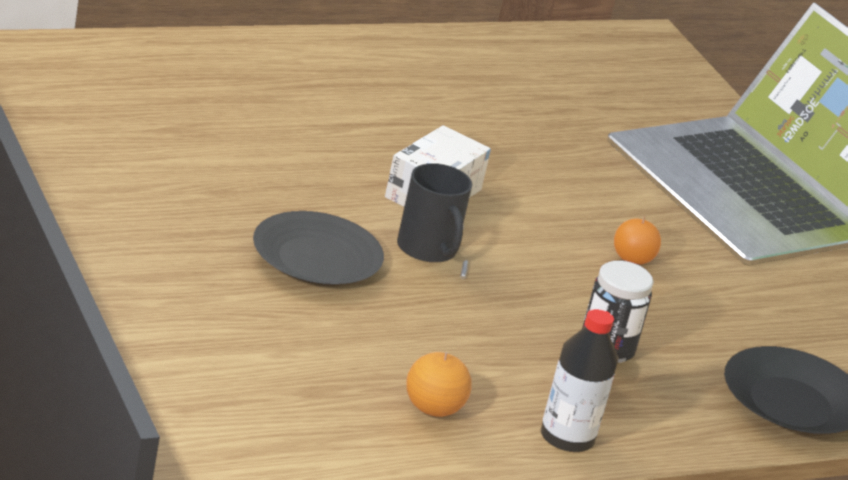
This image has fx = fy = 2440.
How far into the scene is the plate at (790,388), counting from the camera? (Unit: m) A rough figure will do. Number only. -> 3.0
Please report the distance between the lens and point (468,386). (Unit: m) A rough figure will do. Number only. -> 2.8
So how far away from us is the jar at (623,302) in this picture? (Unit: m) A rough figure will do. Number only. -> 2.9
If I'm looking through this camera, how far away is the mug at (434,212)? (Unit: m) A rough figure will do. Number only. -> 3.1
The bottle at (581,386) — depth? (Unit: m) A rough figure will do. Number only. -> 2.8
